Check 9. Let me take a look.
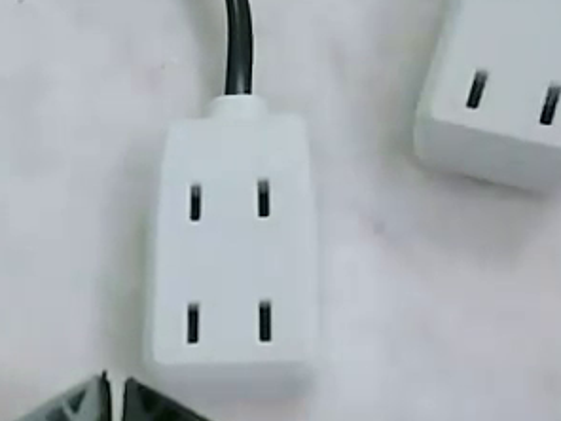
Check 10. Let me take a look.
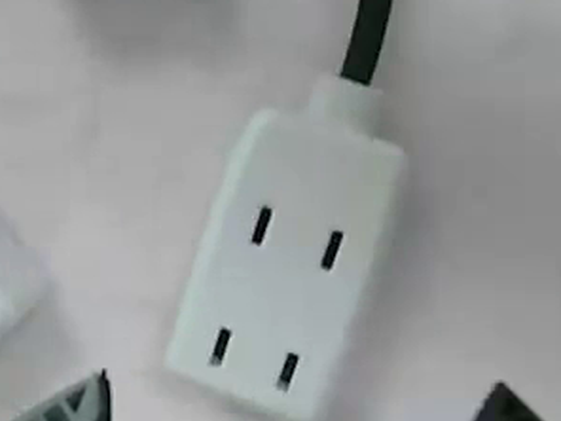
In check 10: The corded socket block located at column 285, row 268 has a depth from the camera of 14.7 centimeters.
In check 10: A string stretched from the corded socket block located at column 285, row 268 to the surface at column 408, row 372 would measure 3.4 centimeters.
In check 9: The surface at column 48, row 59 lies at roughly 18.5 centimeters from the camera.
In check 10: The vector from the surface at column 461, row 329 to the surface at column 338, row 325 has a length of 2.6 centimeters.
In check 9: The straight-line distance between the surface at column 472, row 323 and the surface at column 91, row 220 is 7.5 centimeters.
